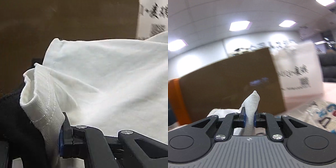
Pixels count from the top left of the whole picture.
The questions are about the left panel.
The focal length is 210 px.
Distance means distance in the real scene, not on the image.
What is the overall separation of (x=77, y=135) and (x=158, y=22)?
555 millimetres

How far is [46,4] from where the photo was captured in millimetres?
326

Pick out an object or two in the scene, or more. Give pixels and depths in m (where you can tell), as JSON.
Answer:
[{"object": "large brown cardboard box", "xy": [35, 18], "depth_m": 0.324}, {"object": "white garment", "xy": [148, 86]}]

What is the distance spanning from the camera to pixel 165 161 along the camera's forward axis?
0.234 ft

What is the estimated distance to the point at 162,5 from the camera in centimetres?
53.8

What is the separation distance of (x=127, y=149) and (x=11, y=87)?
0.30 metres

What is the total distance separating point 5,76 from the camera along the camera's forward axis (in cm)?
33.2

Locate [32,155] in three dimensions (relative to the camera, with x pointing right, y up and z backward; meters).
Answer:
(-0.023, -0.034, -0.094)

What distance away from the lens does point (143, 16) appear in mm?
562

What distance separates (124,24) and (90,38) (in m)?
0.10

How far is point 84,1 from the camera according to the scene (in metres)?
0.37

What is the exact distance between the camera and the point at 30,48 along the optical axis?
34.0cm

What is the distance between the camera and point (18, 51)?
32.9cm

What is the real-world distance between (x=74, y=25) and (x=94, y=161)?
0.33m

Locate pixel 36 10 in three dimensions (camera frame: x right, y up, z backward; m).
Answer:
(-0.074, 0.119, -0.320)
